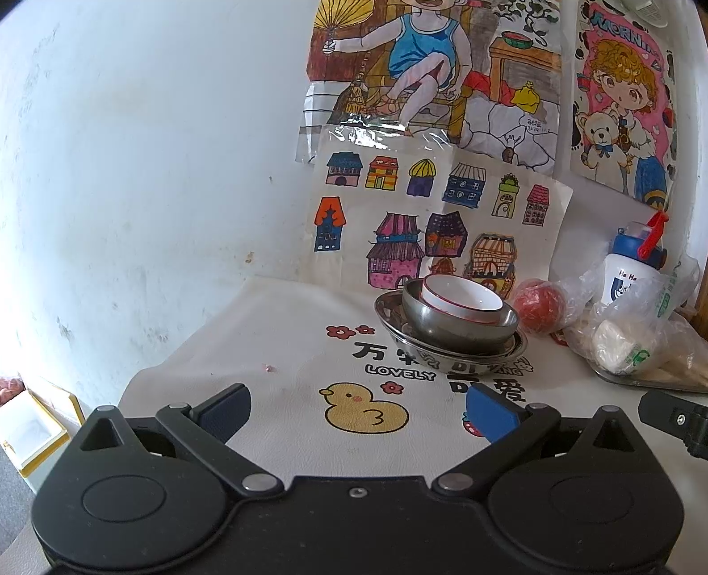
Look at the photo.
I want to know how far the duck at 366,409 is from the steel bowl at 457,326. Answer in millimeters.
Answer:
111
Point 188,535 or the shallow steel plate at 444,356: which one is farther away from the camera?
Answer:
shallow steel plate at 444,356
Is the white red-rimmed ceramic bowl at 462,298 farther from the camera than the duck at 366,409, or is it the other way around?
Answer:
white red-rimmed ceramic bowl
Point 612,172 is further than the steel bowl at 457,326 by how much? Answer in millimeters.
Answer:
105
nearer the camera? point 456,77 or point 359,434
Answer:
point 359,434
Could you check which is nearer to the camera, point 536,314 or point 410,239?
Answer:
point 536,314
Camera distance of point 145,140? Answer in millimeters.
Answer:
443
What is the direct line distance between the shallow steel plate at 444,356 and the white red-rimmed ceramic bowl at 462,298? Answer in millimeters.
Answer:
72
